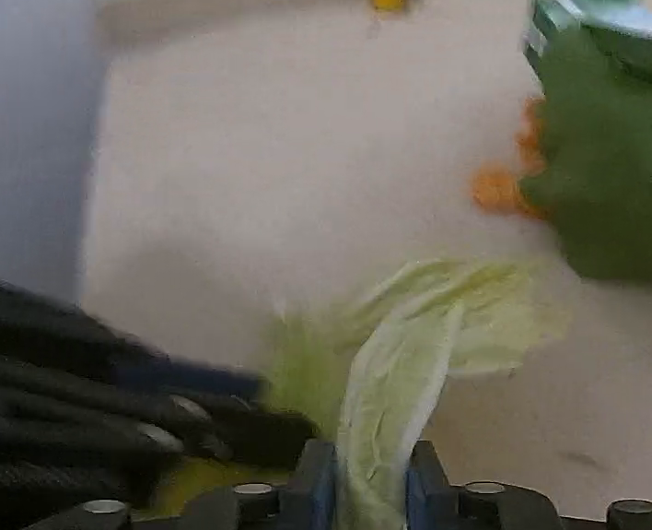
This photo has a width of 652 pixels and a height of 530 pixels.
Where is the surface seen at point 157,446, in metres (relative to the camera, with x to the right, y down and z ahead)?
(-0.036, 0.038, 0.141)

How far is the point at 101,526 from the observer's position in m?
0.081

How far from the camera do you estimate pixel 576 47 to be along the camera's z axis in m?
0.258

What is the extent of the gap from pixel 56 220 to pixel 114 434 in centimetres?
46.0

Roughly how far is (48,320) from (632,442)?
0.190 metres

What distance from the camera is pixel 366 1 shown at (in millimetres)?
433

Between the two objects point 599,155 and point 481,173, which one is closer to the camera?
point 599,155

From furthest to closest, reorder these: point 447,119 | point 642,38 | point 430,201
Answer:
point 447,119
point 430,201
point 642,38

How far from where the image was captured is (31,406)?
0.132 metres

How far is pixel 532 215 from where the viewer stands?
0.922ft

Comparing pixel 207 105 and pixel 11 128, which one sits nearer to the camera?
pixel 207 105

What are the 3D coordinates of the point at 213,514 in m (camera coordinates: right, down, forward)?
(-0.015, 0.033, 0.086)

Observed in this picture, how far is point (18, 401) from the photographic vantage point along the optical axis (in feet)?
0.432

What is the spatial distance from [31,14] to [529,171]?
345mm

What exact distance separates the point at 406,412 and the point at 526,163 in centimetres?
19.7

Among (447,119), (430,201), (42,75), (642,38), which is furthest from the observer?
(42,75)

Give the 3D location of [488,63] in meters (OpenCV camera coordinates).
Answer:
(0.089, -0.113, 0.365)

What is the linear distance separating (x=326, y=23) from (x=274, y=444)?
0.306m

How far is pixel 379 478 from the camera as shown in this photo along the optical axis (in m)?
0.124

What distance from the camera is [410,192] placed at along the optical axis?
0.301 metres

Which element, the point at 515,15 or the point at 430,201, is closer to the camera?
the point at 430,201

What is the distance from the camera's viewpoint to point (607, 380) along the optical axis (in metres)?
0.223

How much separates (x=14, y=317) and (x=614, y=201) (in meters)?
0.207
